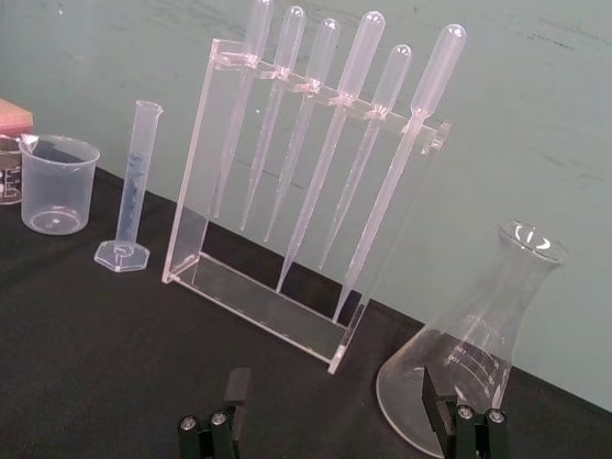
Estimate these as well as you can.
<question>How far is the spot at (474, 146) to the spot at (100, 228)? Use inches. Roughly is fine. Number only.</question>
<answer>18</answer>
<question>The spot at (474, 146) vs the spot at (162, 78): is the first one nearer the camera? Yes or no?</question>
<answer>yes</answer>
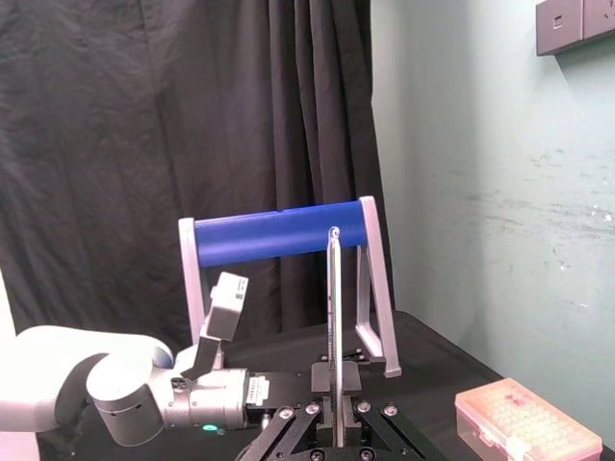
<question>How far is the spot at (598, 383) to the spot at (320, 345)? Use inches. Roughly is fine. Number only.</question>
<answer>21</answer>
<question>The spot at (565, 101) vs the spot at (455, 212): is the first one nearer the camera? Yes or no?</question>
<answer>yes</answer>
